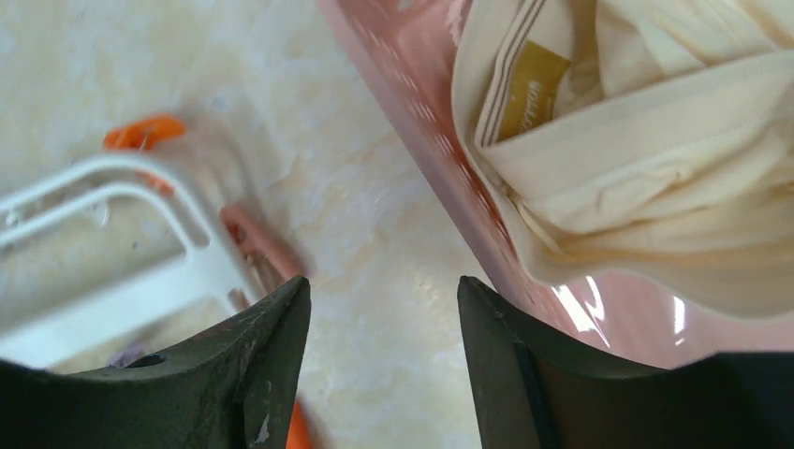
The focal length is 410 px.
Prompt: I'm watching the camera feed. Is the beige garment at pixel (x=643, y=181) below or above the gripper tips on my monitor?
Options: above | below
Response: above

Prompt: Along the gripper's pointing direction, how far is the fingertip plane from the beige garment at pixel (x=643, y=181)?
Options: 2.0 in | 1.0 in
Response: 1.0 in

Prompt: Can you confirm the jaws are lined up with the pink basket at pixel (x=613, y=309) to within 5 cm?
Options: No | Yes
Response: No

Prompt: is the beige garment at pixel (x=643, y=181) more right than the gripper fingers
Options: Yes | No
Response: Yes

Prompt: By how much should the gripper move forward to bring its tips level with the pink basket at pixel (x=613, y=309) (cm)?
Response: 1.8 cm.

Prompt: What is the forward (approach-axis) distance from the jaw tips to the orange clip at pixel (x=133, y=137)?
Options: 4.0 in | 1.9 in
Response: 4.0 in

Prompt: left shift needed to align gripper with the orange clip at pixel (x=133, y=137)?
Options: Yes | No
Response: Yes

